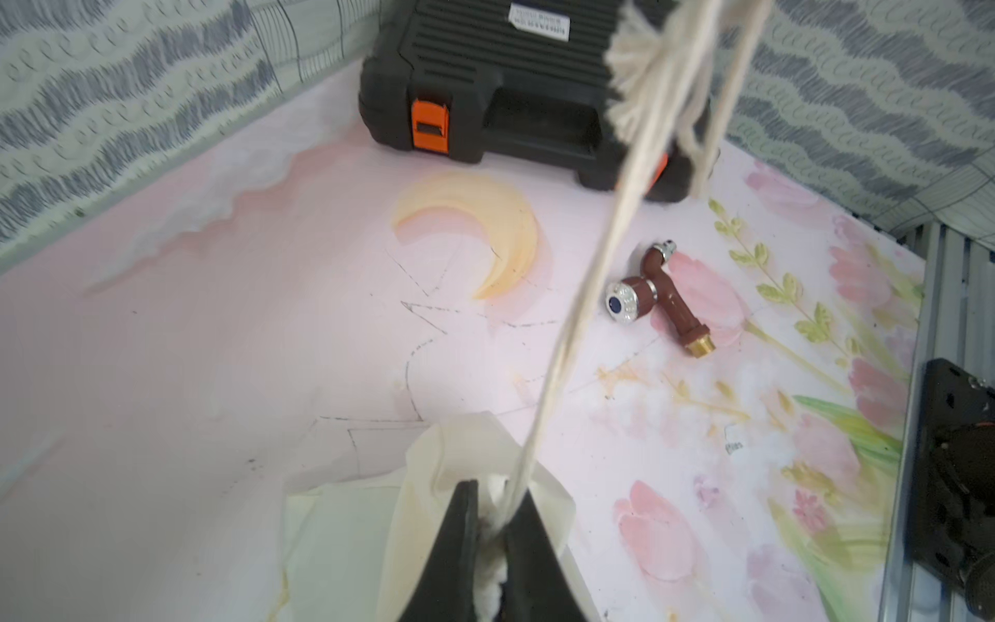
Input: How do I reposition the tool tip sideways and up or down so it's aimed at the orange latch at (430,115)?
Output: 2.3 inches to the left and 3.4 inches up
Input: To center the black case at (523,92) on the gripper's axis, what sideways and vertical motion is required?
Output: 1.3 inches to the right and 4.2 inches up
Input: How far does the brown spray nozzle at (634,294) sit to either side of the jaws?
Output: 5.0 inches to the right
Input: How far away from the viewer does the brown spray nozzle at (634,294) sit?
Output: 12.3 inches
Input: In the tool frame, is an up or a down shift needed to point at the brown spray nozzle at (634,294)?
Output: down
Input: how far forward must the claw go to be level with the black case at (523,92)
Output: 13.6 inches
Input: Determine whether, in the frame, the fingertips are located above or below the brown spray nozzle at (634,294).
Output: below
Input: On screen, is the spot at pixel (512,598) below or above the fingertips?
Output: below
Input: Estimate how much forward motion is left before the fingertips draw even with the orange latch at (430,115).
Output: 12.6 inches
